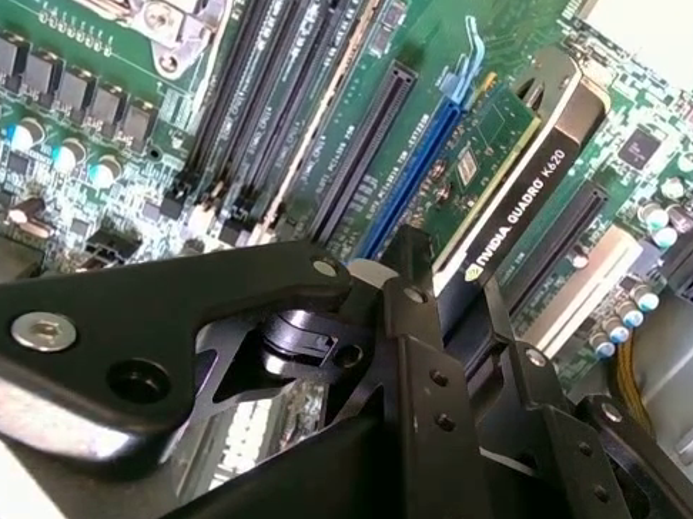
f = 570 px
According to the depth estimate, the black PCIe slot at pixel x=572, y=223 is 0.208 meters from the camera.
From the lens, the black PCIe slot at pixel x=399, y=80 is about 0.183 meters away.
